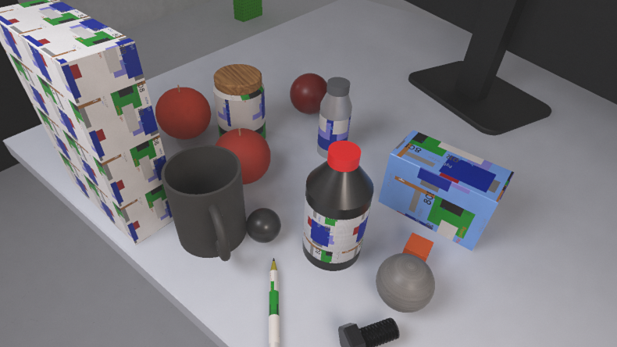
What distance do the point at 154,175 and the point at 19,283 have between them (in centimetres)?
119.5

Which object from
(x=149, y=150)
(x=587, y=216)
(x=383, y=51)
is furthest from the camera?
(x=383, y=51)

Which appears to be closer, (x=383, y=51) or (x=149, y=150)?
(x=149, y=150)

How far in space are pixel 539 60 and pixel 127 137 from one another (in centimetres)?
59.1

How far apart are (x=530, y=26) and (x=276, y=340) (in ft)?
1.898

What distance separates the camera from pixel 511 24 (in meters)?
0.593

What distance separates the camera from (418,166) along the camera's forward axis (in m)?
0.428

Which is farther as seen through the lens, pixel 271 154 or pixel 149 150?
pixel 271 154

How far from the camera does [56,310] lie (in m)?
1.171

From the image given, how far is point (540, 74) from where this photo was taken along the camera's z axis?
793 mm

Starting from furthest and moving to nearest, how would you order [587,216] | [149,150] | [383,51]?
[383,51] > [587,216] > [149,150]

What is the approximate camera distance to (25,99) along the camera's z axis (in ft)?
5.115

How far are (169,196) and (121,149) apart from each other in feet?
0.203

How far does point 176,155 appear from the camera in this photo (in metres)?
0.399

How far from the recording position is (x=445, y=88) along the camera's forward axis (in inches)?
27.95

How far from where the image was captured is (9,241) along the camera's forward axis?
1.352 metres

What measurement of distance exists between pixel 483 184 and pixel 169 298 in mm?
358

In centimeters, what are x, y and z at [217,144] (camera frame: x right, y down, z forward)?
(-11.5, -3.6, 47.8)

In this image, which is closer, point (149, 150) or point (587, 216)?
point (149, 150)

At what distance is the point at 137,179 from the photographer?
0.386 m

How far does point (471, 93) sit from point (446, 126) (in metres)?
0.105

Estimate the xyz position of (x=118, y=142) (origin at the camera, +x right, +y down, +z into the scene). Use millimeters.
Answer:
(-176, -29, 350)

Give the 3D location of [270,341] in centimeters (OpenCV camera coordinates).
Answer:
(-3.5, 15.4, 34.7)
